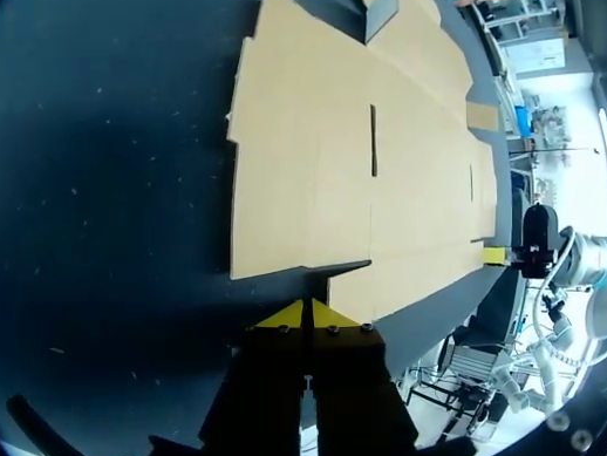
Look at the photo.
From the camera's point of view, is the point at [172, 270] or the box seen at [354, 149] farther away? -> It would be the box seen at [354, 149].
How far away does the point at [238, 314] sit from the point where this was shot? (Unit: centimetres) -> That's 9.3 centimetres.
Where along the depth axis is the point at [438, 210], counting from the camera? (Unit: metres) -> Its depth is about 0.187 metres.
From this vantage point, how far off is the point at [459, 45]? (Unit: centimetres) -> About 28.6 centimetres.
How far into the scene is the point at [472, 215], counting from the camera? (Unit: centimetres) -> Roughly 24.8 centimetres.
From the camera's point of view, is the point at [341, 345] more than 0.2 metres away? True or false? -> False
